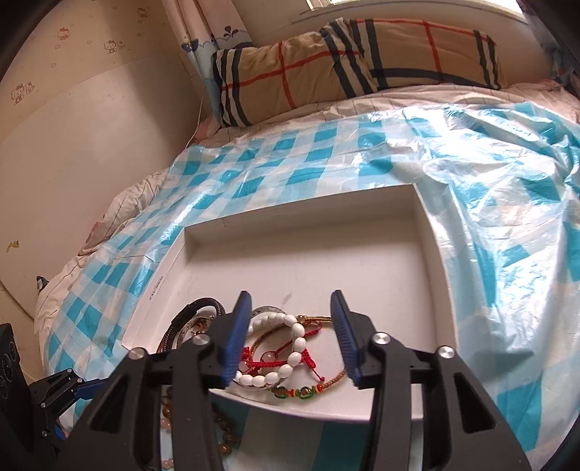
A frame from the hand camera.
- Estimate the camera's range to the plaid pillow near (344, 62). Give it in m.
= 0.57
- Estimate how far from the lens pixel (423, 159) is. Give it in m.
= 0.25
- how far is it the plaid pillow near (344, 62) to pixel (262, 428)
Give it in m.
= 0.91
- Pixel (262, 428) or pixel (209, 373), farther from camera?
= pixel (262, 428)
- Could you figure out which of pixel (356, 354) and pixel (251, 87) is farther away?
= pixel (251, 87)
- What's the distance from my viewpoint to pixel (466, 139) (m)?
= 0.27
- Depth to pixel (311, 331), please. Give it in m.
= 0.16
